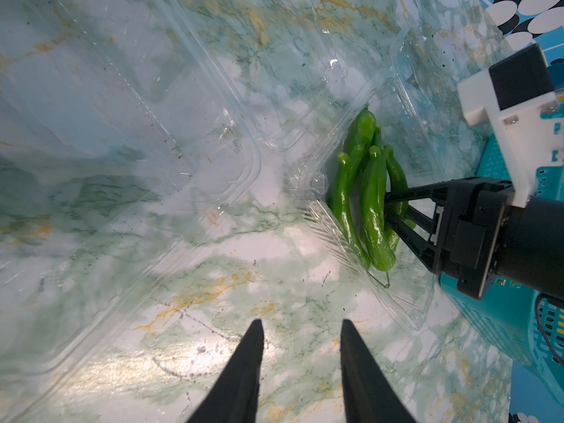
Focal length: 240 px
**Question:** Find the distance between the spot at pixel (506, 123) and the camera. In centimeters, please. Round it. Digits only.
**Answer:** 14

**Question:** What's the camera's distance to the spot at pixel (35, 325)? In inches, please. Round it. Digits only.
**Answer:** 5

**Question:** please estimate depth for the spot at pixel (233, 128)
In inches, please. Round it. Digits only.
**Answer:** 7

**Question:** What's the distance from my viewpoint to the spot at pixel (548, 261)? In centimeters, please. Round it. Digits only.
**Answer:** 13

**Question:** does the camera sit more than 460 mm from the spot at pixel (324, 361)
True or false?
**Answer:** False.

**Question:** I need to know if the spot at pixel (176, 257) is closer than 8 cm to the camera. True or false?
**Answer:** False.

